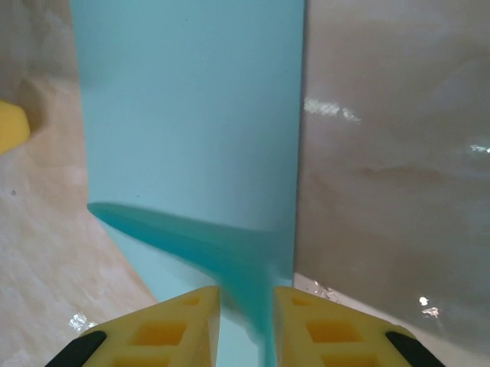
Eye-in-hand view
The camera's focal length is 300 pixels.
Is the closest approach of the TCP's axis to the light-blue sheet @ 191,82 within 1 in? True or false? false
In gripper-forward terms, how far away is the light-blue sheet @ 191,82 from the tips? Still 4 cm.
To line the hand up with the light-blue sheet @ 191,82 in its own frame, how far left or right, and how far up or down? It's 2 cm left and 6 cm up.
